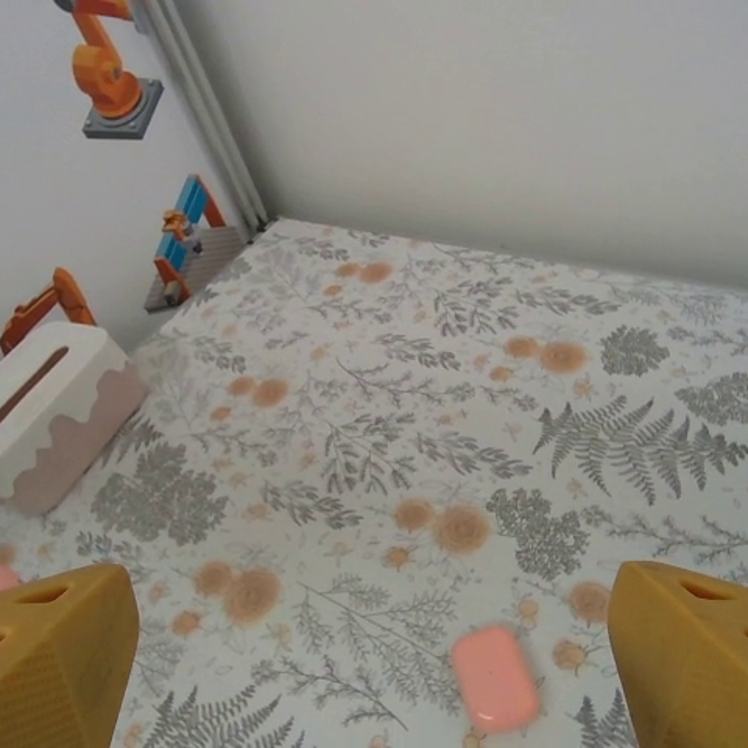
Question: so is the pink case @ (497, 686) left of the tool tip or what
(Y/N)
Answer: N

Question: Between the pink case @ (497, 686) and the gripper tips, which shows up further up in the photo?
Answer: The gripper tips are further up in the photo.

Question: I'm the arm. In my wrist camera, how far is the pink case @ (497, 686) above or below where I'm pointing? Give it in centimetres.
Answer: Jog 26.2 cm down.

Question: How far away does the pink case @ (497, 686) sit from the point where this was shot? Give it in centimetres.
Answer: It's roughly 37.0 cm from the lens.

